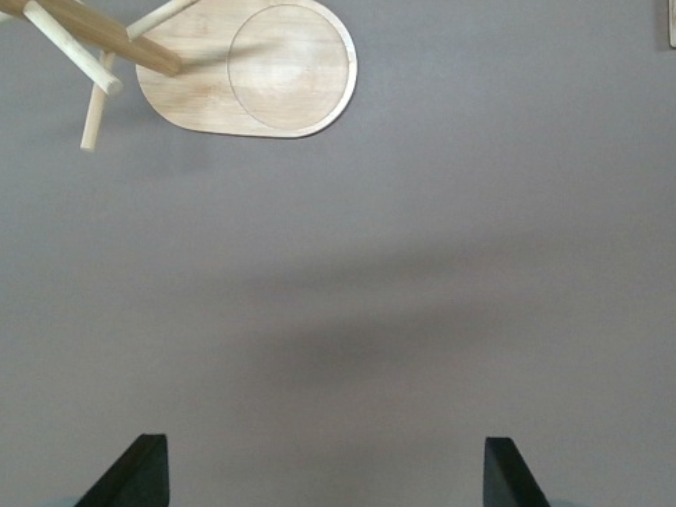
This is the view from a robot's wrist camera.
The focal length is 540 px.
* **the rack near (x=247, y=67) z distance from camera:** 0.527 metres
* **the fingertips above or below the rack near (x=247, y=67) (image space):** below
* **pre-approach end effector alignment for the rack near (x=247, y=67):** 0.103 metres to the left, 0.204 metres up
